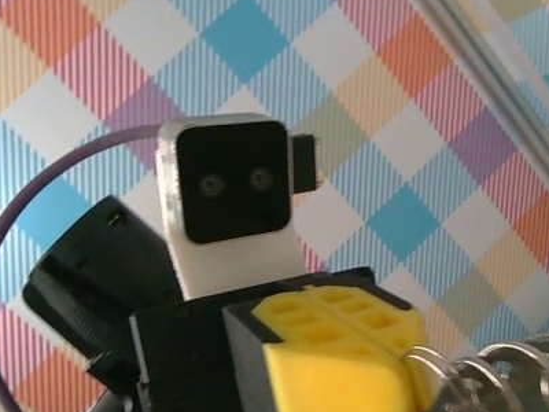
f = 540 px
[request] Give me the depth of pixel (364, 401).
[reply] I'd estimate 126 millimetres.
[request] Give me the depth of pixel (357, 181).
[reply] I'd estimate 797 millimetres.
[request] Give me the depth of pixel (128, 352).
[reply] I'd estimate 265 millimetres.
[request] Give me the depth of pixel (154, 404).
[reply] I'd estimate 178 millimetres.
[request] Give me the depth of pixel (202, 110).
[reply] I'd estimate 763 millimetres.
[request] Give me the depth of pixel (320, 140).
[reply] I'd estimate 787 millimetres.
